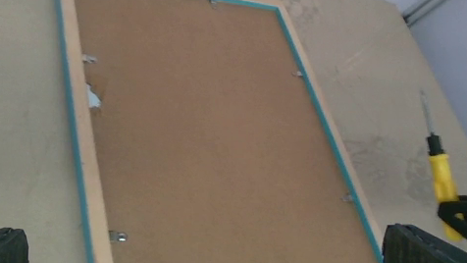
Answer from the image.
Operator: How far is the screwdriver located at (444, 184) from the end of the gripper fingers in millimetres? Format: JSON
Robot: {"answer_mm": 347}
